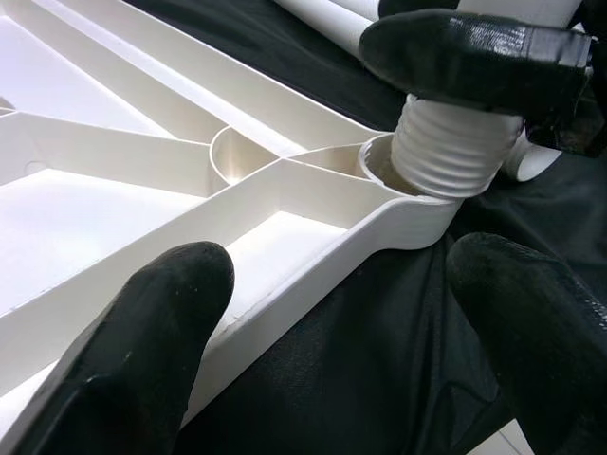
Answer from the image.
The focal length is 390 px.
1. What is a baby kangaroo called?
A baby kangaroo is called a joey.
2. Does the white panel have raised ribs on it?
Yes, it does.
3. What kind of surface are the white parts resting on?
Black fabric.
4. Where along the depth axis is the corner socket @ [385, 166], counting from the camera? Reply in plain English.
The camera is 19.4 centimetres from the corner socket @ [385, 166].
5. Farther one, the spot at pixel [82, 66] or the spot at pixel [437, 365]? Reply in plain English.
The spot at pixel [82, 66] sits farther back.
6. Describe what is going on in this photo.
A black gripper holds a white tube with a ridged end at the round corner socket of a white plastic panel. The panel has raised ribs and lies on black fabric. More white tubes lie in the background.
